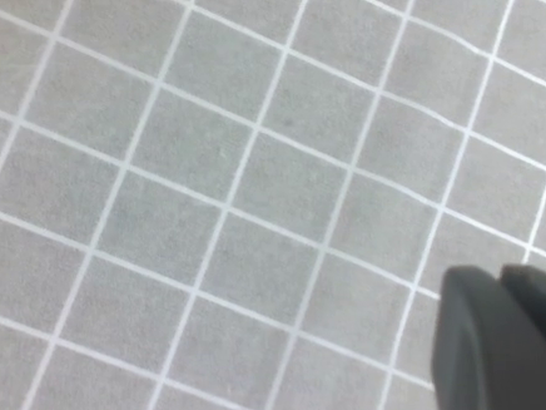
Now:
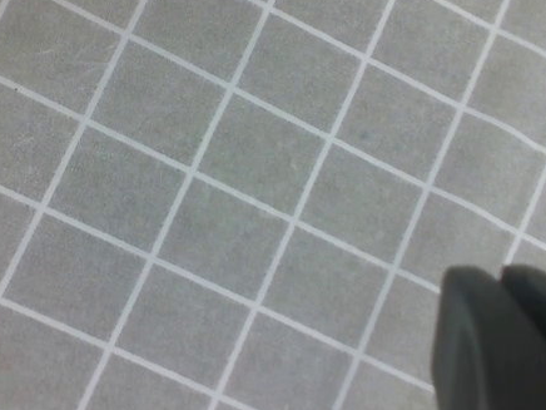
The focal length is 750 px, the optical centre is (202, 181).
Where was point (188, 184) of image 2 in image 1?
[122, 178]
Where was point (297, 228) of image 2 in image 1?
[230, 214]
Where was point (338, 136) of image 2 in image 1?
[264, 124]
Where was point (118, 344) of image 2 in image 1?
[62, 335]
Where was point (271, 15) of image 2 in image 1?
[193, 13]
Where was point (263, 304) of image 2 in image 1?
[201, 288]
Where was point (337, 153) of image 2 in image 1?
[264, 140]
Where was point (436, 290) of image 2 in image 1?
[365, 265]
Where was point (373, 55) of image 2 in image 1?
[293, 46]
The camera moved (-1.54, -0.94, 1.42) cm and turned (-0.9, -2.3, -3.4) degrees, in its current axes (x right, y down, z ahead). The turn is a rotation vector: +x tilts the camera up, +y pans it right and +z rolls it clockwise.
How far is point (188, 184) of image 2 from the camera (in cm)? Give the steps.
Same point in image 1: (122, 178)
Lens distortion: small
Without the rotation = (122, 178) rotated by (0.9, 2.3, 3.4) degrees = (153, 162)
Shift in x = 153 - 188 = -35 px
Pixels from centre = 153 - 202 = -49 px
Depth = (focal length × move right - pixels from centre × move ahead) / shift = (750 × (-1.54) - (-49) × 1.42) / (-35) = (-1155 - (-69.58)) / (-35) = -1085.42 / (-35) = 31.0 cm
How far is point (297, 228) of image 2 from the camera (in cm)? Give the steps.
Same point in image 1: (230, 214)
Lens distortion: small
Without the rotation = (230, 214) rotated by (0.9, 2.3, 3.4) degrees = (259, 205)
Shift in x = 259 - 297 = -38 px
Pixels from centre = 259 - 202 = 57 px
Depth = (focal length × move right - pixels from centre × move ahead) / shift = (750 × (-1.54) - 57 × 1.42) / (-38) = (-1155 - 80.94) / (-38) = -1235.94 / (-38) = 32.5 cm
